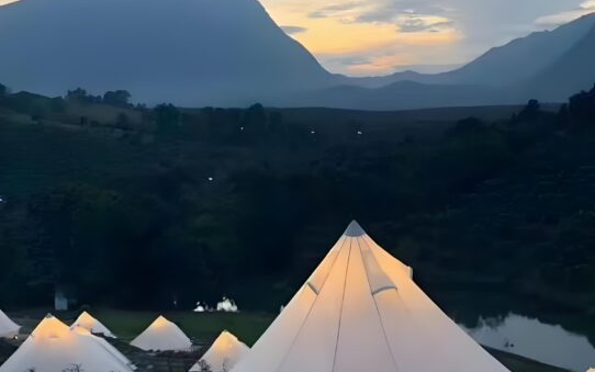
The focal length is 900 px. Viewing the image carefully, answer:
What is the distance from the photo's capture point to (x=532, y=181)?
196 feet

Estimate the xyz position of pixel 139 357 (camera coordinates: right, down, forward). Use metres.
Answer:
(-3.92, 4.31, 23.04)

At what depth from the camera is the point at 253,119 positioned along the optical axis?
80.8 m

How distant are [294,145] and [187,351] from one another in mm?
52734

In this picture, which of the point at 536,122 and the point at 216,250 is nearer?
the point at 216,250

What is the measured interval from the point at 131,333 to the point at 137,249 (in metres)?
20.3

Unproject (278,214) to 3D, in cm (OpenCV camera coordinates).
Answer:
(-112, 174, 5492)

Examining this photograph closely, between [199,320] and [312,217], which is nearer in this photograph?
[199,320]

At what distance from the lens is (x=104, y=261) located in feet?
170

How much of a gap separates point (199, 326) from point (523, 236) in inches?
1014

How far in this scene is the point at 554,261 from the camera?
4856 centimetres

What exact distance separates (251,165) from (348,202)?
13.1 m

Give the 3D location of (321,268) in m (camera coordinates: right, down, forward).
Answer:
(0.17, 0.59, 6.41)

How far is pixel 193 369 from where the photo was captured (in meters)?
19.7

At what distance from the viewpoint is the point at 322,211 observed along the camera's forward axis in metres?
57.1

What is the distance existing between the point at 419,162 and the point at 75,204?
23.7m

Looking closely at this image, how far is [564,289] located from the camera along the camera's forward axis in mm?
44776

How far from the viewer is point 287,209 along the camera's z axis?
182ft

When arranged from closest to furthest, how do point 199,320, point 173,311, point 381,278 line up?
point 381,278
point 199,320
point 173,311

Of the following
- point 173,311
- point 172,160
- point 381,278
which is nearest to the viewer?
point 381,278

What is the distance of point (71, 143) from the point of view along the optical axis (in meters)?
70.7

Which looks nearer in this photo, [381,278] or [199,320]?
[381,278]

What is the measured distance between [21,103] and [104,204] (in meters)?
33.9
